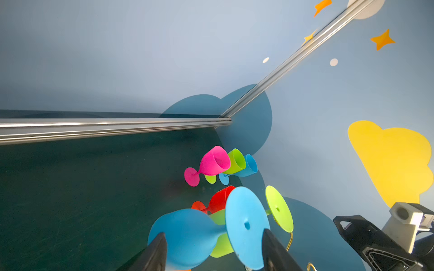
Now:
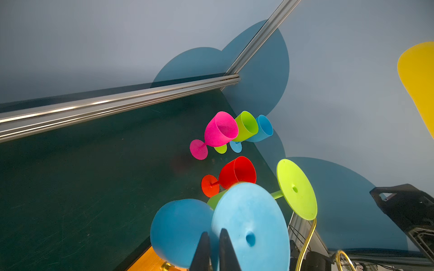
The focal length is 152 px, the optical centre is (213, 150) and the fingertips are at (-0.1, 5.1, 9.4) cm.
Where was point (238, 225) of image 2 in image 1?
[239, 216]
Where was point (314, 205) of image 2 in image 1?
[291, 223]
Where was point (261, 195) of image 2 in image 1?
[255, 198]
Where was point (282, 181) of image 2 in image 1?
[269, 202]
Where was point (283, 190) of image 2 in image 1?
[271, 208]
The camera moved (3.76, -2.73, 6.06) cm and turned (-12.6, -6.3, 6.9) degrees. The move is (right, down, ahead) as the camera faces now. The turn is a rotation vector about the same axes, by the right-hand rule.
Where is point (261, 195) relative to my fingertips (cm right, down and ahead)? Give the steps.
Same point in image 1: (255, 198)
Lens distortion: small
Corrected for the turn = (255, 198) rotated by (12.6, 6.3, -6.9) degrees = (275, 158)
Shift in y = 158 - 195 = -37 px
Pixels from centre = 158 - 150 = 8 px
Depth = (focal length * move down - pixels from centre * move ahead) / shift = (152 * (-2.73) - 8 * 6.06) / (-37) = (-414.96 - 48.48) / (-37) = -463.44 / (-37) = 12.5 cm
Right of the camera: about 3.9 cm
Down from the camera: about 3.5 cm
Offset = (right, down, depth) - fingertips = (3.9, 3.5, 12.5) - (-0.1, 5.1, 9.4) = (4.0, -1.6, 3.1) cm
Between the fingers? no
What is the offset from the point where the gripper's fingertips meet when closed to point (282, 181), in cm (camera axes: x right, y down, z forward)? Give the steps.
Same point in image 1: (269, 202)
Lens distortion: small, but non-square pixels can throw off triangulation
Depth: about 18.5 cm
Right of the camera: about 8.3 cm
Down from the camera: about 3.5 cm
Offset = (right, down, depth) - fingertips = (8.3, 3.5, 18.5) - (-0.1, 5.1, 9.4) = (8.4, -1.6, 9.1) cm
Between the fingers? no
